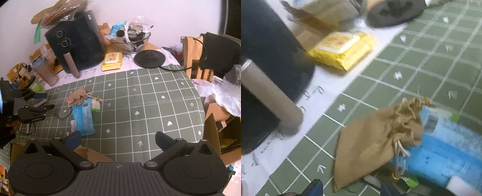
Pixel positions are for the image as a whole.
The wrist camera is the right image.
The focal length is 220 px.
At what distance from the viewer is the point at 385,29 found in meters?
0.47

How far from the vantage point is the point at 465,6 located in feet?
1.41

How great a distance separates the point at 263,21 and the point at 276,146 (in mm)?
222

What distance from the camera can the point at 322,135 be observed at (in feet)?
1.09

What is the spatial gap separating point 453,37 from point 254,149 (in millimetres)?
444

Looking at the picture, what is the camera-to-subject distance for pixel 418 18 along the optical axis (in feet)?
1.49

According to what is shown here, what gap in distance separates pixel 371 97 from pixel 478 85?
170 mm

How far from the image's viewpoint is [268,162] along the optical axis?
13.44 inches

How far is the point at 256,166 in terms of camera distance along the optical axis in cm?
34.6

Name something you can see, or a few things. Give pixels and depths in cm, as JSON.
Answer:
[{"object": "blue packet", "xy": [457, 156], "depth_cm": 20.7}, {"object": "burlap pouch", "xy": [373, 142], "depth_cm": 23.3}]

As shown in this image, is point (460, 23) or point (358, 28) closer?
point (460, 23)

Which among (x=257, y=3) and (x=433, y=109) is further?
(x=257, y=3)

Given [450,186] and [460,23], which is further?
[460,23]

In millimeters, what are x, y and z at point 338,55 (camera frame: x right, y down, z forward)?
(-42, -80, 394)

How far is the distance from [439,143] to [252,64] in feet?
0.85

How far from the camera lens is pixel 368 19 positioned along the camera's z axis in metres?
0.51

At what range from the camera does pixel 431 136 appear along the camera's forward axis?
22.6 centimetres

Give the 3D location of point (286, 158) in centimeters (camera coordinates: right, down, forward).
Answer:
(-12.6, 9.9, 33.1)
